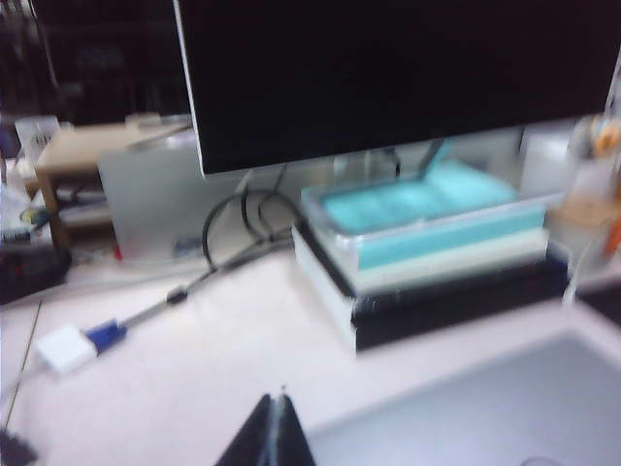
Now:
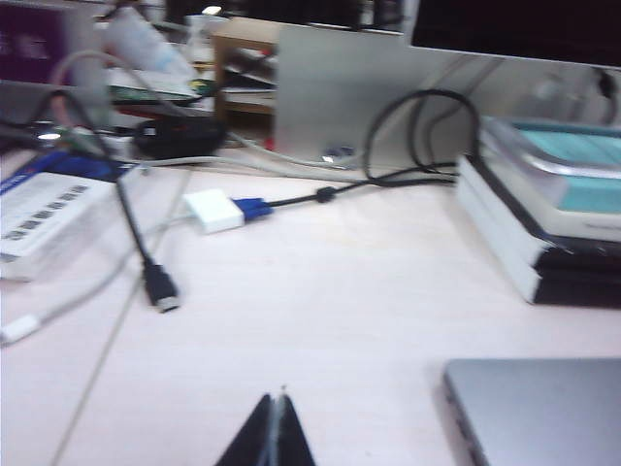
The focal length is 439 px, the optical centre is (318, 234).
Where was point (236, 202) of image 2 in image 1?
[87, 334]
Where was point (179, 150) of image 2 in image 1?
[22, 289]
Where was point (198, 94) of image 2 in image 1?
[32, 224]
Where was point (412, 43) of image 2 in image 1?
[204, 172]
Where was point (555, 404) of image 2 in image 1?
[368, 451]
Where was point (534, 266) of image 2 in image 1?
[352, 322]
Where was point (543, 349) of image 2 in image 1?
[368, 395]
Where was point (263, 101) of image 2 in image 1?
[101, 213]
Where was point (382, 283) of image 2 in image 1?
[235, 375]
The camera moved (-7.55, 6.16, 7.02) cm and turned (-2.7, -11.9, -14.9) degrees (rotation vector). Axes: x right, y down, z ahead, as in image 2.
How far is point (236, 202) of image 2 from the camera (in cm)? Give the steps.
Match in image 1: (87, 334)
Lens distortion: small
Corrected for the turn = (87, 334) rotated by (2.7, 11.9, 14.9) degrees = (180, 259)
Disparity in y = 259 - 202 = 57 px
Pixels from centre = 259 - 234 = 25 px
Depth = (focal length * move down - pixels from centre * move ahead) / disparity = (439 * 6.16 - 25 * 7.02) / 57 = (2704.24 - 175.5) / 57 = 2528.74 / 57 = 44.4 cm
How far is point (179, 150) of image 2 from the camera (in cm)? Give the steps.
Match in image 1: (22, 289)
Lens distortion: small
Corrected for the turn = (22, 289) rotated by (2.7, 11.9, 14.9) degrees = (138, 205)
Disparity in y = 205 - 150 = 55 px
Pixels from centre = 205 - 234 = -29 px
Depth = (focal length * move down - pixels from centre * move ahead) / disparity = (439 * 6.16 - (-29) * 7.02) / 55 = (2704.24 - (-203.58)) / 55 = 2907.82 / 55 = 52.9 cm
